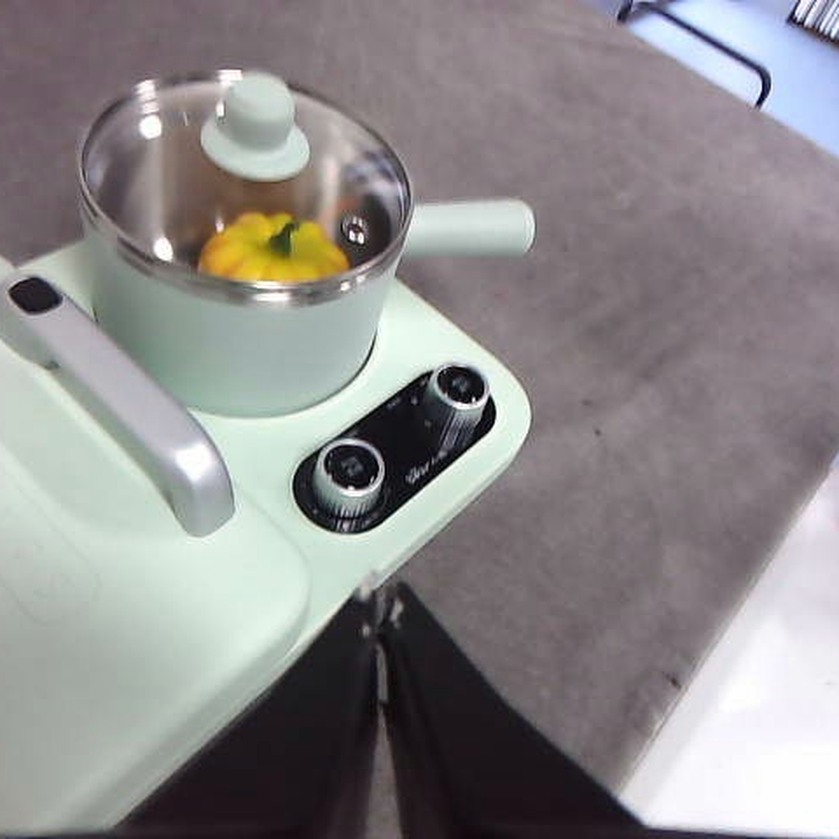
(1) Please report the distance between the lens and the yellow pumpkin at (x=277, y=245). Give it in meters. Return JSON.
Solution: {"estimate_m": 0.398}
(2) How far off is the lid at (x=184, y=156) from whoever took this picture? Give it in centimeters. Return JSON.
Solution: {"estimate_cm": 39.1}
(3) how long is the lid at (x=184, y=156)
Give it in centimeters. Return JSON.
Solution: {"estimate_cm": 15.4}
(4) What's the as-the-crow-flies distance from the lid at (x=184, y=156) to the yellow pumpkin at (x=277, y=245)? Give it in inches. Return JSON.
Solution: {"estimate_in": 2.4}
